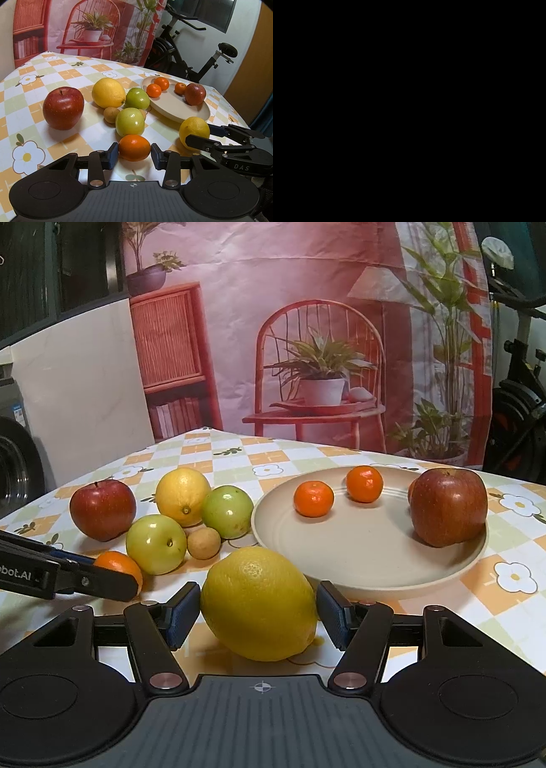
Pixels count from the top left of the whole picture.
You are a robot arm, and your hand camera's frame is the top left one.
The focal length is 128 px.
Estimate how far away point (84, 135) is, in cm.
18.0
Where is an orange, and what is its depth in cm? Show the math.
Position in the image: (134, 147)
Edges: (134, 134), (134, 161)
Apparent size = 161 - 134 = 27 px
Physical size ≈ 3.1 cm
Depth = focal length · physical size / apparent size = 128 · 3.1 / 27 = 14.7 cm
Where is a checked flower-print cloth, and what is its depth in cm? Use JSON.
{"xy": [31, 140], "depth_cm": 14.1}
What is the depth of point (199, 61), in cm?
125.6
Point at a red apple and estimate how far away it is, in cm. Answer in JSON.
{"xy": [63, 108], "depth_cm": 14.2}
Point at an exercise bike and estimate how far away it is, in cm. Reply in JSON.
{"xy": [207, 66], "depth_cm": 100.0}
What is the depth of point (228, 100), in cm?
74.2
